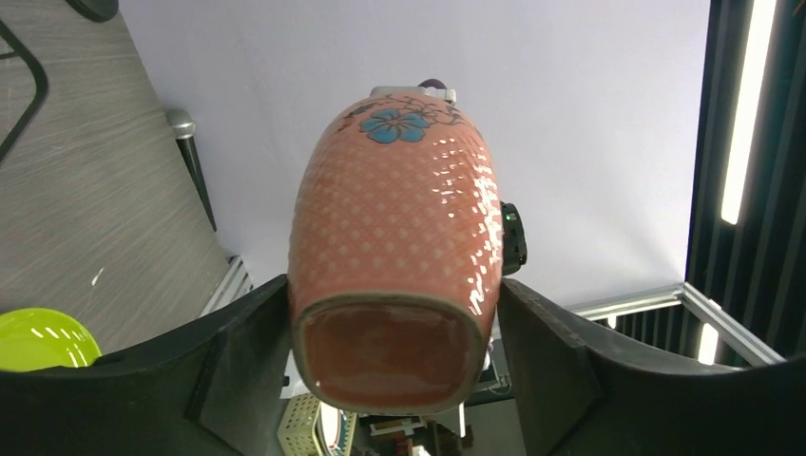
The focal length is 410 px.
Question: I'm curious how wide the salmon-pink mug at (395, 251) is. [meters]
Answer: 0.064 meters.

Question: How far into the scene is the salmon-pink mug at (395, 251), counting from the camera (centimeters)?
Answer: 10.7 centimeters.

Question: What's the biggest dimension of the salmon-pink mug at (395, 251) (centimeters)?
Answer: 10.7 centimeters.

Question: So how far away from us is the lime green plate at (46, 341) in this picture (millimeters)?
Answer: 374 millimeters.

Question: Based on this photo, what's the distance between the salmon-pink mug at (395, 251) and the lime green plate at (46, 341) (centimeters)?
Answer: 43.3 centimeters.

